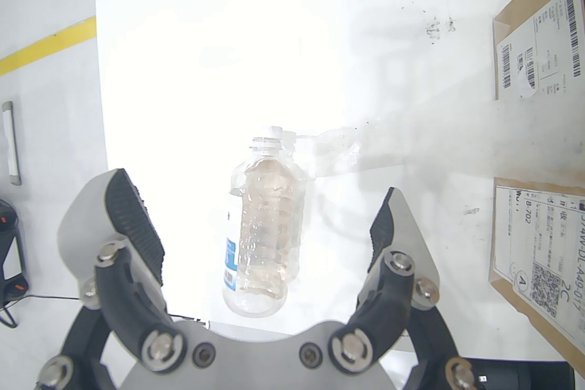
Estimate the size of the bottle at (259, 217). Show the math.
True size ≈ 19.5 cm
Edges: (251, 317), (268, 127)
Apparent size = √((268 − 251)² + (317 − 127)²) = 191 px
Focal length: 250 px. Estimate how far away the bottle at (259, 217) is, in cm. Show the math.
Distance from the camera = focal length × true size / apparent size = 250 × 19.5 / 191 = 25.5 cm
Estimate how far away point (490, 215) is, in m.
0.22
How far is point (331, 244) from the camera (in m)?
0.27
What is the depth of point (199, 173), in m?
0.30
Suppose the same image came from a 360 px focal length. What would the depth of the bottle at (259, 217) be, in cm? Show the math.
Distance from the camera = focal length × true size / apparent size = 360 × 19.5 / 191 = 36.8 cm
